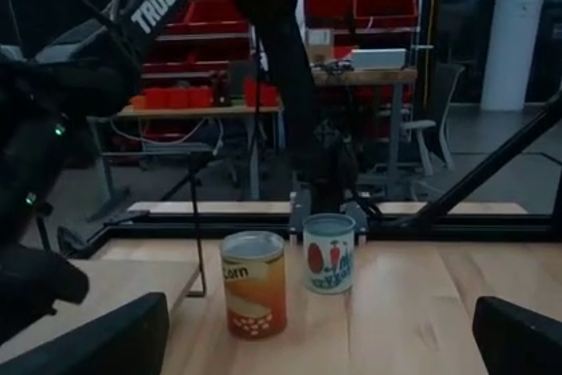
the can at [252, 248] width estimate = 2.4 inches
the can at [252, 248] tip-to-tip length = 4.5 inches
